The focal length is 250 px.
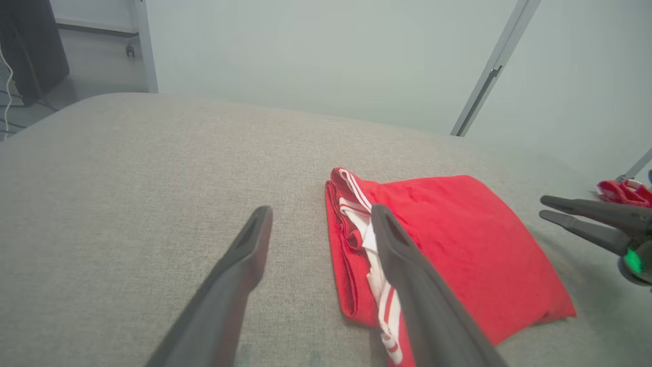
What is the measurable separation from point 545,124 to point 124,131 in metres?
1.208

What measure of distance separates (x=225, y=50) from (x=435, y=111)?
655mm

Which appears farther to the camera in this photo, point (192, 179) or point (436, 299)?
point (192, 179)

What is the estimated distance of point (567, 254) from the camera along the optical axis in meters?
0.280

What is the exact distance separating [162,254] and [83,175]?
136 millimetres

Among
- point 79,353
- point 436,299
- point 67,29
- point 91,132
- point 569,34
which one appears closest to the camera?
point 436,299

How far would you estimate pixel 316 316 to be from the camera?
18.0 cm

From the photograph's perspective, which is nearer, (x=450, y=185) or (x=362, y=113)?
(x=450, y=185)

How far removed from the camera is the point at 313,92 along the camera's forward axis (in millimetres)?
737

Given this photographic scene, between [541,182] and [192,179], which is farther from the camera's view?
[541,182]

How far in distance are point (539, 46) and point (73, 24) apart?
2.974 m

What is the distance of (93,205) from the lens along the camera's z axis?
212 mm

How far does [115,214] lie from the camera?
0.686 ft

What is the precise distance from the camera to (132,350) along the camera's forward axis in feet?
0.472

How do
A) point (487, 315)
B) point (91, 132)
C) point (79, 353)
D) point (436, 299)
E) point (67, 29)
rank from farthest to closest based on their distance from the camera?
point (67, 29)
point (91, 132)
point (487, 315)
point (79, 353)
point (436, 299)

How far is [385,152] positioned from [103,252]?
0.338 m

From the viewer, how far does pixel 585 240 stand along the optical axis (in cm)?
30.7

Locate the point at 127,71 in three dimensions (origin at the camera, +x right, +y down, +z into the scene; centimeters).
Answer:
(-130.4, -70.2, 160.3)

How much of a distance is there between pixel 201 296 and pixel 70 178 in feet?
0.899

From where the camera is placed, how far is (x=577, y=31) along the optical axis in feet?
2.264

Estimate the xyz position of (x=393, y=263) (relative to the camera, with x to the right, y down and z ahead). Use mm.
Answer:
(22, 27, 78)

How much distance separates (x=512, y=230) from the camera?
0.810 feet

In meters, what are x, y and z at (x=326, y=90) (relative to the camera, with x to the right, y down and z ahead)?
(0.007, -0.256, 0.739)
